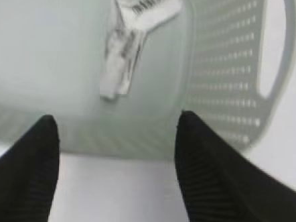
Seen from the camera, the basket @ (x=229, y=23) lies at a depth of 22 centimeters.
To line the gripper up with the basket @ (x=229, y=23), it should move 7 centimeters right and 1 centimeter up.
